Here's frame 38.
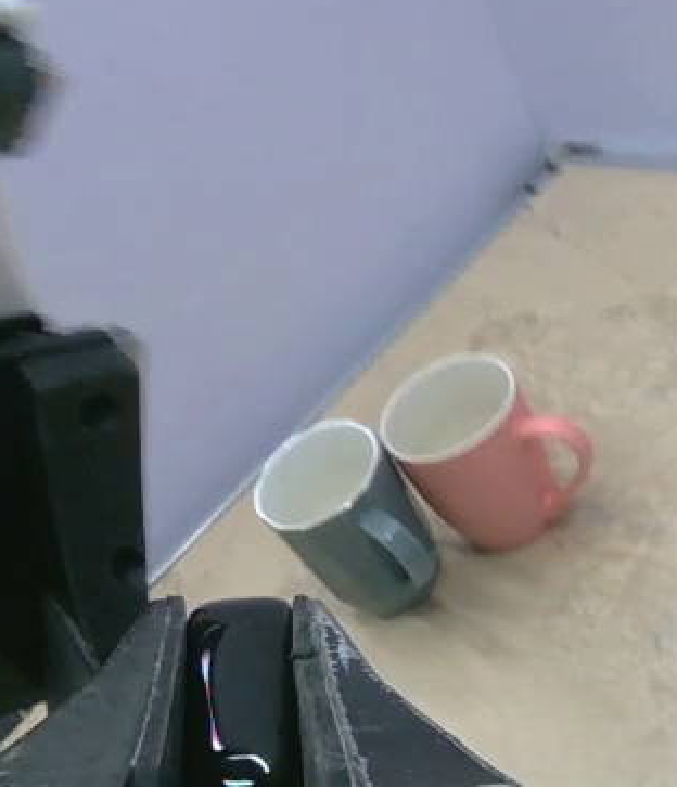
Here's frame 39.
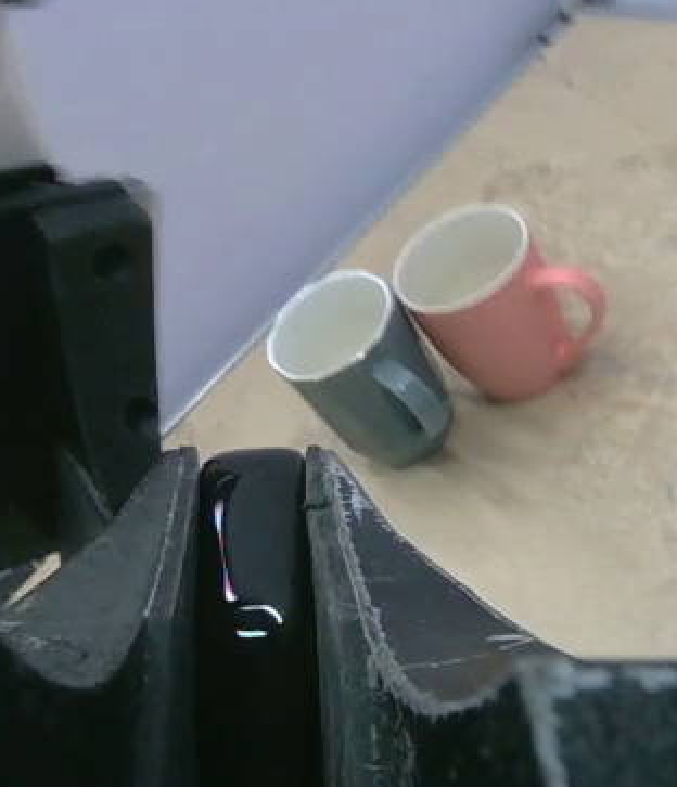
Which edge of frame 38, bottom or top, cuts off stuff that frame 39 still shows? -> Bottom.
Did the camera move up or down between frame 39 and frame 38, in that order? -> Up.
